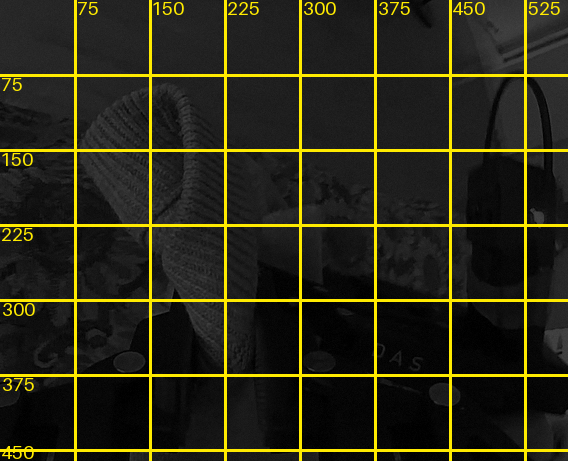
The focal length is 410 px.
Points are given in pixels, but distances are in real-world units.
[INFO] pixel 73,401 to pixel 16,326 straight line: 4 inches.
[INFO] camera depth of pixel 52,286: 6 inches.
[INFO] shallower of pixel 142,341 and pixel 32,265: Pixel 142,341.
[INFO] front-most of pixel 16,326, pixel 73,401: Pixel 73,401.
